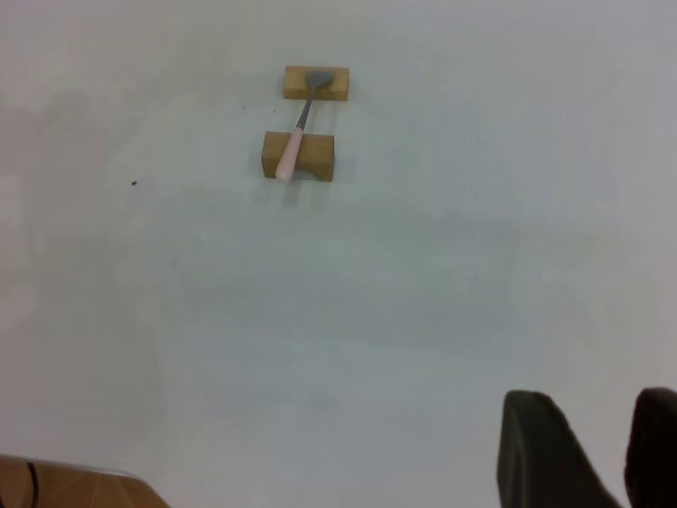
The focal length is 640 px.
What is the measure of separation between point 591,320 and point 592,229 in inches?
3.29

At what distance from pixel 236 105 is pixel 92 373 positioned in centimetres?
27.2

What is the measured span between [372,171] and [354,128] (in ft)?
0.166

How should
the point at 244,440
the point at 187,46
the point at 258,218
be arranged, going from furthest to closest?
the point at 187,46 → the point at 258,218 → the point at 244,440

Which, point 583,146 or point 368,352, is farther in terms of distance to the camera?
point 583,146

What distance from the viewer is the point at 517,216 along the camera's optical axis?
0.542m

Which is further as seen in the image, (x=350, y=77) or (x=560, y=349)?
(x=350, y=77)

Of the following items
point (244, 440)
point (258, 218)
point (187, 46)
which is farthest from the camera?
point (187, 46)

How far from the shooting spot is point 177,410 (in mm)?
463

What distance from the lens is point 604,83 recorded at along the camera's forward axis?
0.614 metres

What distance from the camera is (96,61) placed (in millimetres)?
622

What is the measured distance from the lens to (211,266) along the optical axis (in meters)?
0.519

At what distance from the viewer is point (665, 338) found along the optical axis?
19.36 inches

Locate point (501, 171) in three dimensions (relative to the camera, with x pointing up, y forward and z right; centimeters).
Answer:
(7.7, 56.4, 14.8)

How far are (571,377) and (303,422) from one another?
200 millimetres

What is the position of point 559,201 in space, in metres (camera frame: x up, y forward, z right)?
(0.049, 0.550, 0.192)

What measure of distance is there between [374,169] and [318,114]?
8.0cm

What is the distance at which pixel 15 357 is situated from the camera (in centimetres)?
48.1

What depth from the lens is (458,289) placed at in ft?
1.673

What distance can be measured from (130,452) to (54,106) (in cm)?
33.2

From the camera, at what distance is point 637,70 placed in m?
0.622

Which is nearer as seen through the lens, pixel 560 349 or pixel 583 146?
pixel 560 349

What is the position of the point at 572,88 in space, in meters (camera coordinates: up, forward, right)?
(0.161, 0.610, 0.225)
